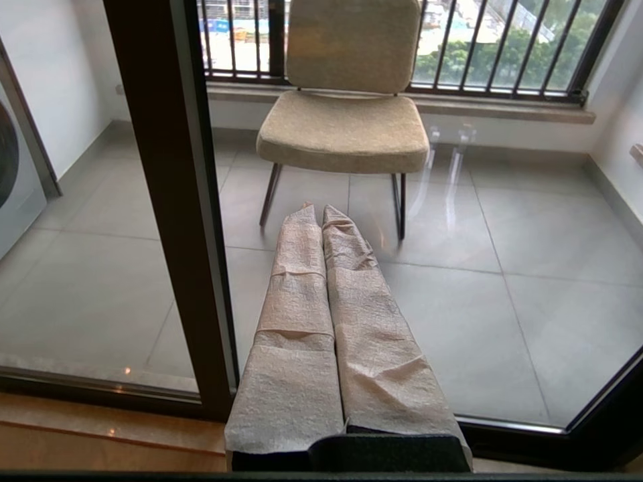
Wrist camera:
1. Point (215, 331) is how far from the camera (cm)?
Roughly 92 centimeters.
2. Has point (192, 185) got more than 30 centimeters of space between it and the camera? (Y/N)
Y.
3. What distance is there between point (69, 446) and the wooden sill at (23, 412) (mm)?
Roughly 191 millimeters.
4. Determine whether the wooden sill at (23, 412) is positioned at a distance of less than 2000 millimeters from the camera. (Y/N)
Y.
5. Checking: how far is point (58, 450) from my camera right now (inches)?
Roughly 43 inches.
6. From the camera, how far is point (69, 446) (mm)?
Roughly 1113 millimeters.
